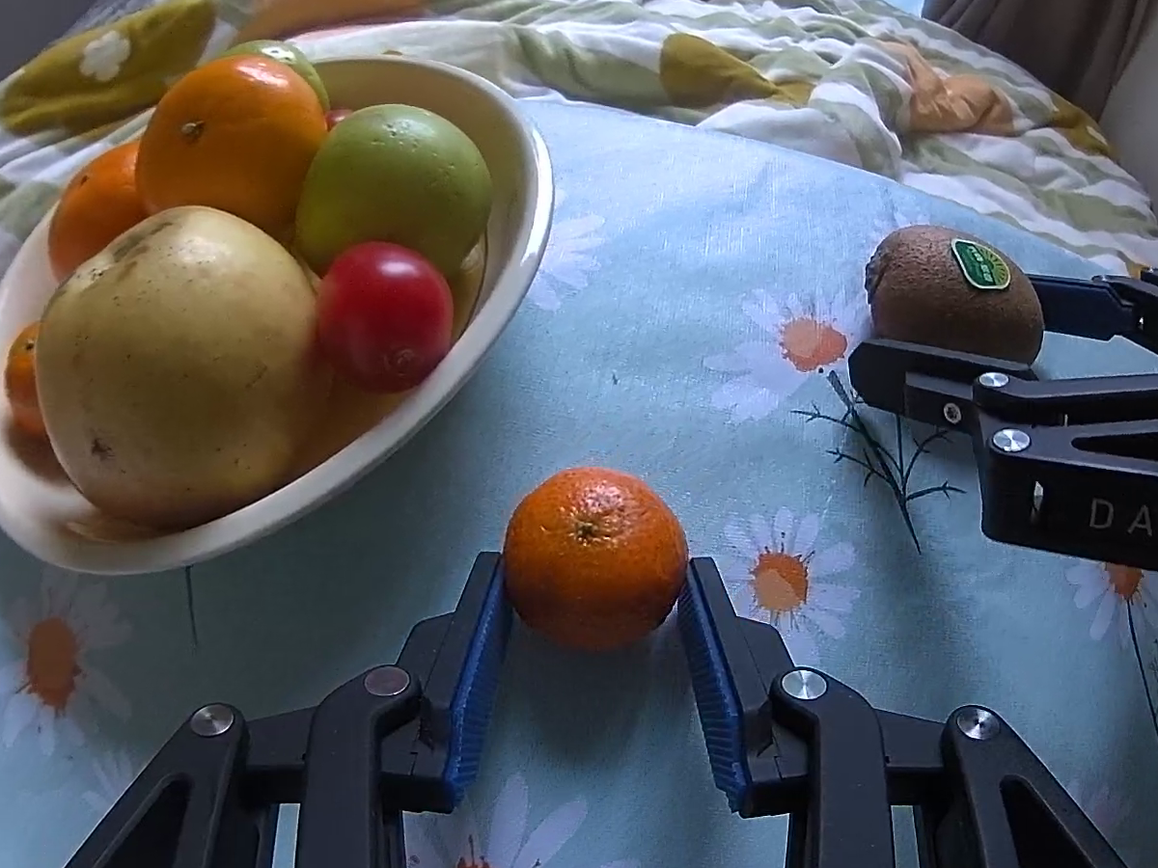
Operator: Which sits in front relative to the camera, the brown kiwi or the red tomato seen at x=384, y=307?
Robot: the red tomato
Operator: What does the mandarin seen at x=592, y=546 measure across?
Robot: about 35mm
Operator: Calculate the distance from the red tomato seen at x=384, y=307 to the mandarin seen at x=592, y=546.
Robot: about 59mm
